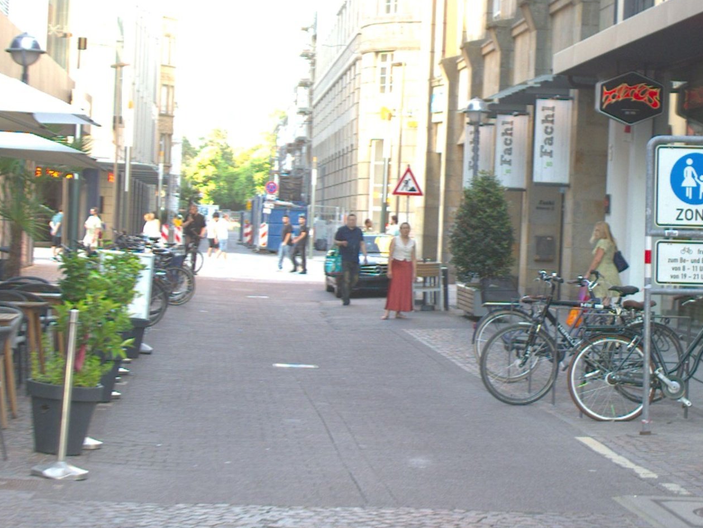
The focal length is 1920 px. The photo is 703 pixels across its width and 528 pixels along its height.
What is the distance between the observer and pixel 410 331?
29.3 meters

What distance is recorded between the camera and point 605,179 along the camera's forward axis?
3291 cm

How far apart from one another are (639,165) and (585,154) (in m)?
3.33

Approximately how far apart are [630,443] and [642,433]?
2.38 ft

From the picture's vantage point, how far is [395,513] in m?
10.4

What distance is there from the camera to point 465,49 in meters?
57.6

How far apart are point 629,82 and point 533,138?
35.5 ft

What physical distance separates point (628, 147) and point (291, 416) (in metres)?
15.8

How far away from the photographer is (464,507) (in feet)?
35.3

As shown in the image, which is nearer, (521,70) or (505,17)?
(521,70)

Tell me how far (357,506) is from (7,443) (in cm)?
312

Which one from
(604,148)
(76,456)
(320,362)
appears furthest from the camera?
(604,148)

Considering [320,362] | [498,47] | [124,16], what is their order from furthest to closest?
[124,16], [498,47], [320,362]

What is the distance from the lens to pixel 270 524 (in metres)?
9.61

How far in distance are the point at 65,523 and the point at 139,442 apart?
13.1ft

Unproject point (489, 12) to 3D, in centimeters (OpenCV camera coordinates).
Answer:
(372, -671, 5187)

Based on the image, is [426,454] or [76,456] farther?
[426,454]

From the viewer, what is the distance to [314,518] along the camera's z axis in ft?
33.2

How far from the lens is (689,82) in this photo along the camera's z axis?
28565 mm

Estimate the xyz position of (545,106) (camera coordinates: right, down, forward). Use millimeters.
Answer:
(3754, -3023, 37320)

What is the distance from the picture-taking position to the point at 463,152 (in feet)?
171

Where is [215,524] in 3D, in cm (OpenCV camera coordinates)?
(-67, 128, 950)

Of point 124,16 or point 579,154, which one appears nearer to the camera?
point 579,154
